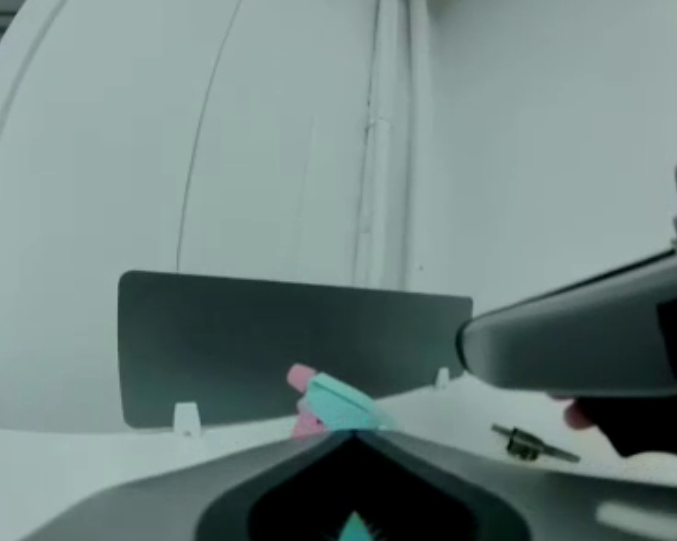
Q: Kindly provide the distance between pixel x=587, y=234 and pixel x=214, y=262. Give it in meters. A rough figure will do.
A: 1.03 meters
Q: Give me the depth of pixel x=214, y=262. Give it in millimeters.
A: 636 millimeters
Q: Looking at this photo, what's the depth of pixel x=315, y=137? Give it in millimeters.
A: 798 millimeters
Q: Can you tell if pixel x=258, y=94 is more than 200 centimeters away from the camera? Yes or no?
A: No
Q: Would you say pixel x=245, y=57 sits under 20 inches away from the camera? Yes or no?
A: No
